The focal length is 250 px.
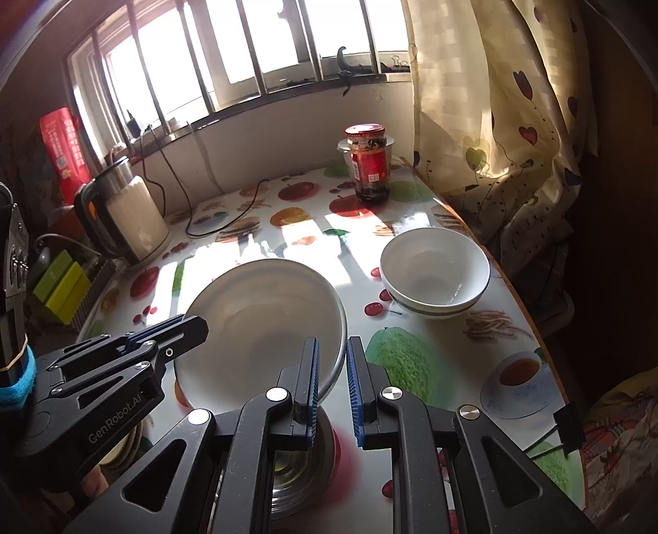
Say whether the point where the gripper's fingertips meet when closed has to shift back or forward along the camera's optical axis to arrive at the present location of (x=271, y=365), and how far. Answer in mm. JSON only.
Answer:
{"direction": "forward", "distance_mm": 20}

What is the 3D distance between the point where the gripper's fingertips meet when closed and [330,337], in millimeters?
8

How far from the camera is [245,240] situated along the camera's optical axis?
1.400ft

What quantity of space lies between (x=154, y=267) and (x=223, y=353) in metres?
0.425

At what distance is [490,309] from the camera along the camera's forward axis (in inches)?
9.42

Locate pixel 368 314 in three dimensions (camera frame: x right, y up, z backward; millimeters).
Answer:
(43, -39, -274)

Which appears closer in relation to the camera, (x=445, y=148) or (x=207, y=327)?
(x=207, y=327)

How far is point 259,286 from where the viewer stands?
0.161 metres

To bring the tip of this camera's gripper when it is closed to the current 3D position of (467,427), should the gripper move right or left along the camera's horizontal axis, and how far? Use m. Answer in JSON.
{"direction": "right", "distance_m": 0.039}

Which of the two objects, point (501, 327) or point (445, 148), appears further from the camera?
point (445, 148)

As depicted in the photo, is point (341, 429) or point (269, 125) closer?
point (341, 429)

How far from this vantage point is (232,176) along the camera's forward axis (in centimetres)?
60.4

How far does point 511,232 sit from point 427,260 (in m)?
0.328

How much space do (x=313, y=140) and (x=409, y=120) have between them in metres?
0.257

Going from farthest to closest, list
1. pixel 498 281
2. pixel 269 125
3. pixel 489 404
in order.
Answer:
pixel 269 125 > pixel 498 281 > pixel 489 404

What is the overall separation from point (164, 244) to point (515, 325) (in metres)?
0.653

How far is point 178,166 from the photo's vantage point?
1.814 feet

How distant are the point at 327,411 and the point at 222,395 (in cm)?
10.7

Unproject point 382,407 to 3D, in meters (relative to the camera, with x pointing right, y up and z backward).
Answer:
(0.018, -0.042, -0.074)

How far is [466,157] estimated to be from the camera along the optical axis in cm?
41.9

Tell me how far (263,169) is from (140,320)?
469 millimetres

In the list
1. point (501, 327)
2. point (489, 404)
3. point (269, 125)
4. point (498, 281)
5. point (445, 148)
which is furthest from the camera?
point (269, 125)

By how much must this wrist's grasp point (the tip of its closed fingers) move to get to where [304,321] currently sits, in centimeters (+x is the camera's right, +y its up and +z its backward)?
(-1.6, 1.1, -2.2)

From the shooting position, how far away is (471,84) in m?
0.305

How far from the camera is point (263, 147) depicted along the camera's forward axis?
0.562m

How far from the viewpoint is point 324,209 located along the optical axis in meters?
0.448

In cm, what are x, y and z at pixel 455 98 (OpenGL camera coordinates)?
(24.9, 35.5, -35.7)
